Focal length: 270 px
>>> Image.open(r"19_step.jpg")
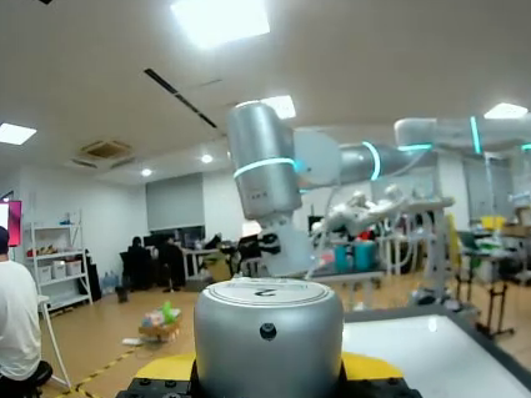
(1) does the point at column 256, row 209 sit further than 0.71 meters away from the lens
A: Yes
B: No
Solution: B
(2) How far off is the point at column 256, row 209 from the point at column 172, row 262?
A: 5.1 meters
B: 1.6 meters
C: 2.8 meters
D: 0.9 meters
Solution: A
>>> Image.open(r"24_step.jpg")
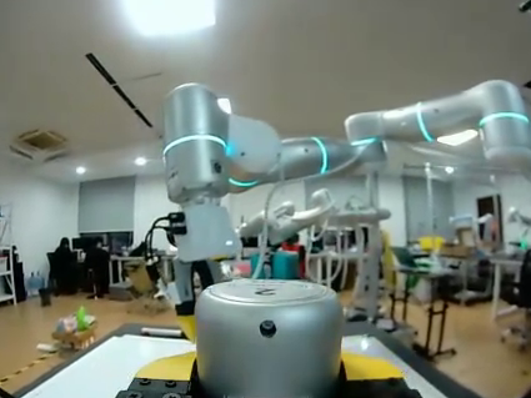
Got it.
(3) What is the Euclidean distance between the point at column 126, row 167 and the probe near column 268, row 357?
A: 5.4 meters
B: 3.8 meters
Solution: A
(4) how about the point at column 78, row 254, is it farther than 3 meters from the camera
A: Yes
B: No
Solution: A
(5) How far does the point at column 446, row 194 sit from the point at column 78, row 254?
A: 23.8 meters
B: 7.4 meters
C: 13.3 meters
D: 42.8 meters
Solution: B
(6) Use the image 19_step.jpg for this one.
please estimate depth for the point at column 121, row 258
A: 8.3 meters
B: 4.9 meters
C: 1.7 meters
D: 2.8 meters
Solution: B
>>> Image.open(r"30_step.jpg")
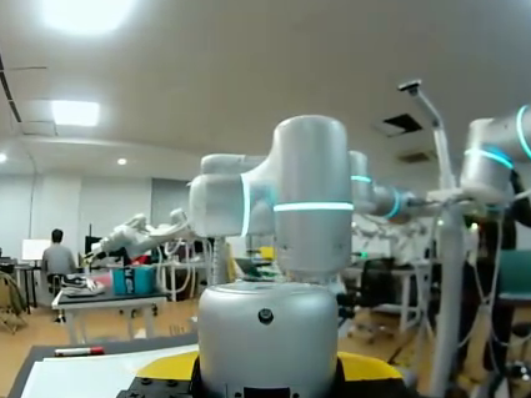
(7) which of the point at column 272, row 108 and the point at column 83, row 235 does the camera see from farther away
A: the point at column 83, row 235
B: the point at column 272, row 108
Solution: A
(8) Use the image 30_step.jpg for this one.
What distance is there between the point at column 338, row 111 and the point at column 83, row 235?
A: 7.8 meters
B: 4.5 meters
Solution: B
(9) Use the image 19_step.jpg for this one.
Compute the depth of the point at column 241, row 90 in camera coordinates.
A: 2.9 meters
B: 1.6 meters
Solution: A
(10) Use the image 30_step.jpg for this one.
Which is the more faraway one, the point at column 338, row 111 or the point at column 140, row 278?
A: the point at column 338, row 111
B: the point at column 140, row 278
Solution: A
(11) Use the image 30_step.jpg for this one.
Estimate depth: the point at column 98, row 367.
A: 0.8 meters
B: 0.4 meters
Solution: B
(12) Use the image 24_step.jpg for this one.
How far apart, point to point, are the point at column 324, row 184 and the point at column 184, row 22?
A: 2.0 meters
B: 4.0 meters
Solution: B
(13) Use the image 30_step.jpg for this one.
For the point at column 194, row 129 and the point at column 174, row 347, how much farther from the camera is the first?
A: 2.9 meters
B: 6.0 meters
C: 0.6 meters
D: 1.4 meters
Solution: A
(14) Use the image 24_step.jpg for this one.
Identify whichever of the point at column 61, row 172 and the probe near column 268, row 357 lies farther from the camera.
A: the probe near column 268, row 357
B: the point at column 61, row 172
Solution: B
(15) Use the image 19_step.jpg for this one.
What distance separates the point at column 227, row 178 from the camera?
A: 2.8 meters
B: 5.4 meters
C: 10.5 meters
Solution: B
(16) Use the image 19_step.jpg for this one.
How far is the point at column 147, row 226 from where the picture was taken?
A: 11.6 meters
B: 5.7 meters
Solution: B
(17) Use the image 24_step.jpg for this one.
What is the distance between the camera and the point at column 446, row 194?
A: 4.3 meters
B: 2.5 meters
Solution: A
